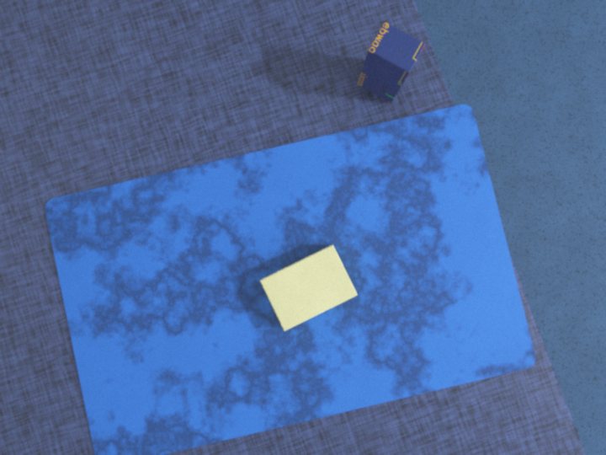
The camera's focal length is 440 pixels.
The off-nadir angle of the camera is 3°.
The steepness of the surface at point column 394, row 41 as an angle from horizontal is 0°.
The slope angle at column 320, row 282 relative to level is 0°.
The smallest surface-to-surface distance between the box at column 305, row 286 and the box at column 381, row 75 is 15.3 centimeters.
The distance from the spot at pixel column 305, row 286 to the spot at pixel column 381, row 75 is 20.3 centimeters.
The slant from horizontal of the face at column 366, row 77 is 90°.
